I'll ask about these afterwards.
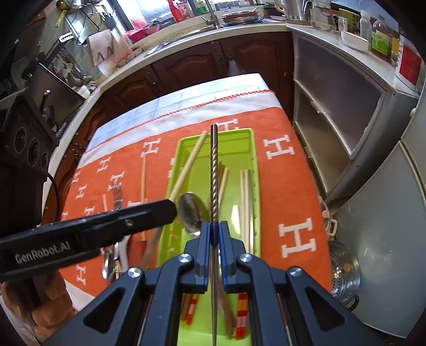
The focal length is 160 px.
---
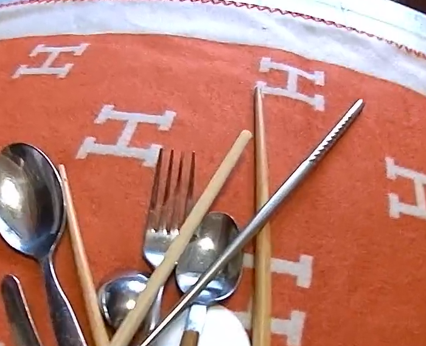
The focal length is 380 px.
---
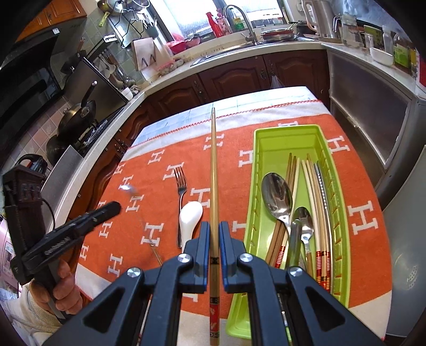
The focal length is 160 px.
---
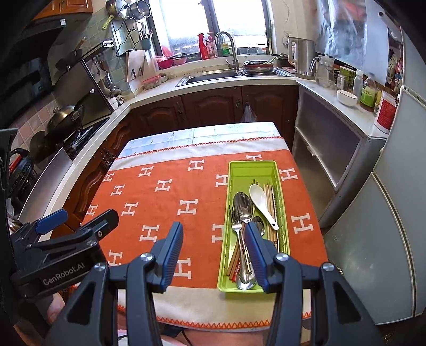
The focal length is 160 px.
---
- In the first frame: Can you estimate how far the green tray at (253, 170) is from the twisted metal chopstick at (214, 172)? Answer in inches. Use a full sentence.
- The twisted metal chopstick at (214, 172) and the green tray at (253, 170) sit about 3.2 inches from each other.
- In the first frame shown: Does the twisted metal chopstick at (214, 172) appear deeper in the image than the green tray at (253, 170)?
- nope
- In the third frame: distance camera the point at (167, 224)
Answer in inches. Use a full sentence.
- The depth of the point at (167, 224) is 10.9 inches.
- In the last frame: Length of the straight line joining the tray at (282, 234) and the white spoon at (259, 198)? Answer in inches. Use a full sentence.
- The actual distance between the tray at (282, 234) and the white spoon at (259, 198) is close to 4.2 inches.
